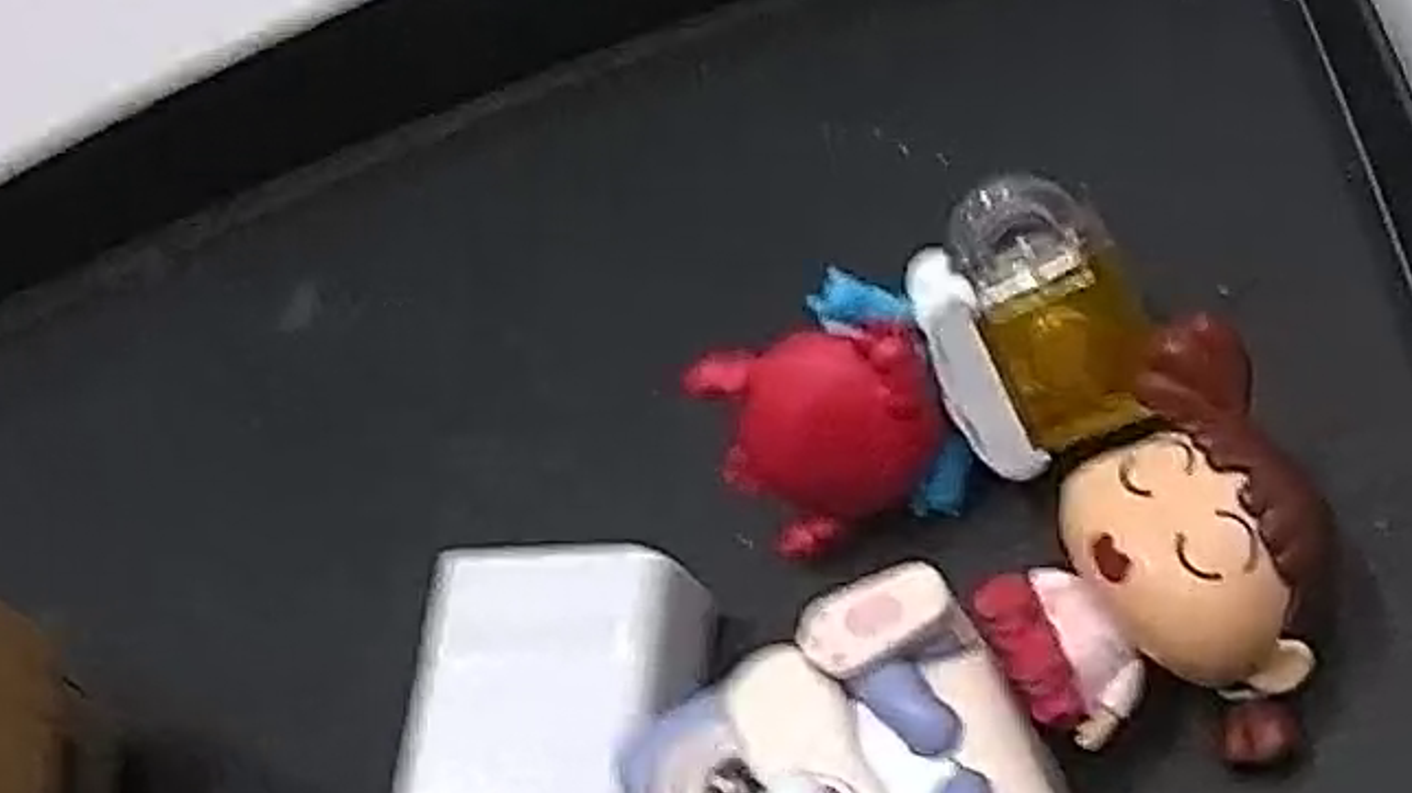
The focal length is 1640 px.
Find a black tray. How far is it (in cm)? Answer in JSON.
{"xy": [376, 303], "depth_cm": 27.6}
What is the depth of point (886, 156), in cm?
25.2
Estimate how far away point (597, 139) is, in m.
0.275
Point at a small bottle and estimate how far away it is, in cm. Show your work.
Pixel: (1033, 253)
Edges: (980, 333), (1126, 275)
Span in the image = sqrt((1126 - 980)^2 + (333 - 275)^2) = 157 px
Physical span ≈ 2.0 cm
Distance = focal length * physical span / span in the image = 1640 * 2.0 / 157 = 20.9 cm
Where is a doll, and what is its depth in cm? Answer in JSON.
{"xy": [1191, 568], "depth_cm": 17.5}
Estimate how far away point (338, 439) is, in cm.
26.4
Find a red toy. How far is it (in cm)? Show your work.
Pixel: (838, 410)
Edges: (723, 472), (932, 382)
Span in the image = sqrt((932 - 723)^2 + (472 - 382)^2) = 228 px
Physical span ≈ 3.0 cm
Distance = focal length * physical span / span in the image = 1640 * 3.0 / 228 = 21.6 cm
